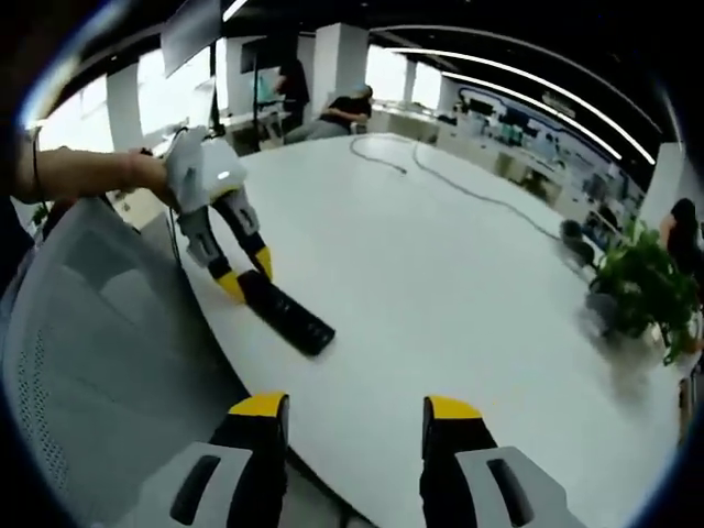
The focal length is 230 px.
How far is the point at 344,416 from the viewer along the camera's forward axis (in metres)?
0.208

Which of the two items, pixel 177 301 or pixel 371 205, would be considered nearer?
pixel 177 301

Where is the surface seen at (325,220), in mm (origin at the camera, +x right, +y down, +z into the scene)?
(-52, -115, 423)

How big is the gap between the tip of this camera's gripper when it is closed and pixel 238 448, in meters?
0.087

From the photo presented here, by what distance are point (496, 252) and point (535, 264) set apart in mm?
115

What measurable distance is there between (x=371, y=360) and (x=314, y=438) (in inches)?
4.26

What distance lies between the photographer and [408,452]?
0.183 metres

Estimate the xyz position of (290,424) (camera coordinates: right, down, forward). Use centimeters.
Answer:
(-6.2, 14.2, 19.6)

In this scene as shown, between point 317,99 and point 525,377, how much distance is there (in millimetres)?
2796

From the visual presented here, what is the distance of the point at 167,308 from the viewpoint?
26.3 cm

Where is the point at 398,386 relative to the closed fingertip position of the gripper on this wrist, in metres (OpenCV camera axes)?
(0.039, 0.059, 0.106)

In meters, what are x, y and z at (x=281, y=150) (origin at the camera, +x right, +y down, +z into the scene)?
(-0.262, -0.482, 0.724)

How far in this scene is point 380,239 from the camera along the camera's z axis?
15.65 inches

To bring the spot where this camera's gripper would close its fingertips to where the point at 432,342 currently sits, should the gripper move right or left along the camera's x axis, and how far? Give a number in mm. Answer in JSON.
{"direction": "right", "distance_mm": 89}

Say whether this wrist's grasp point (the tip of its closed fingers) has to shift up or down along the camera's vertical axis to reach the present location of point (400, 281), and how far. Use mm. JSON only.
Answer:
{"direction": "up", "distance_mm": 57}

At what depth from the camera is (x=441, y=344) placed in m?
0.271

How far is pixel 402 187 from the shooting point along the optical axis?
0.552 metres

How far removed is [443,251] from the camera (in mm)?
393

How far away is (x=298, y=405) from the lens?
21.1 cm

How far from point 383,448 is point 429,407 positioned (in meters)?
0.143

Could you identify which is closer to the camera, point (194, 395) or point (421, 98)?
point (194, 395)

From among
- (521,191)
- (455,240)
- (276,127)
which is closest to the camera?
(455,240)

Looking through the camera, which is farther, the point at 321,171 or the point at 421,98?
the point at 421,98

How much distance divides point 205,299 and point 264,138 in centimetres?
231.1

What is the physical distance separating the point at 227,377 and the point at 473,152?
230.1cm

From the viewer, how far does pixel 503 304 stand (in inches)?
12.68

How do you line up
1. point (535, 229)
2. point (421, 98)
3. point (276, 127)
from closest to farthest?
1. point (535, 229)
2. point (276, 127)
3. point (421, 98)
